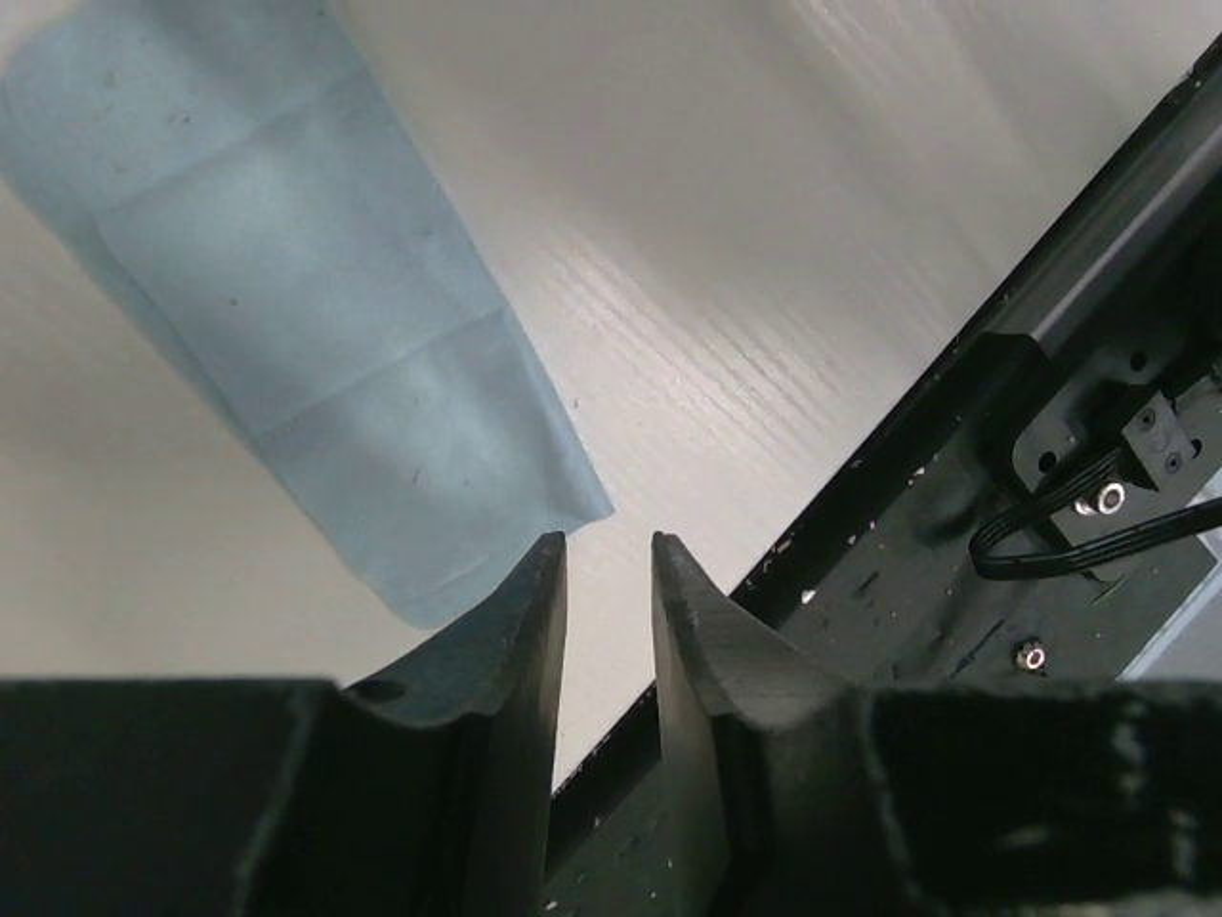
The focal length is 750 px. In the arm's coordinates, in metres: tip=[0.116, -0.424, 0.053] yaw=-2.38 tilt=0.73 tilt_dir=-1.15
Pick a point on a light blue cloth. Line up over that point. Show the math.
Light blue cloth: pixel (214, 151)
Where the gripper would land: (563, 502)
Error right in the image ≈ -0.072 m
Error up in the image ≈ 0.081 m
Image right, in the arm's axes = (cos(yaw), sin(yaw)) = (cos(-2.38), sin(-2.38)) = (-0.724, -0.690)
Image up, in the arm's axes = (-sin(yaw), cos(yaw)) = (0.690, -0.724)
Move = error right × image right + error up × image up = -0.072 × (-0.724, -0.690) + 0.081 × (0.690, -0.724) = (0.108, -0.009) m
Goal = tip + move = (0.116, -0.424) + (0.108, -0.009) = (0.224, -0.433) m
Length of the move = √(0.108² + (-0.009)²) = 0.108 m
Already lined up (within 0.02 m)? 0.108 ≥ 0.02, so no
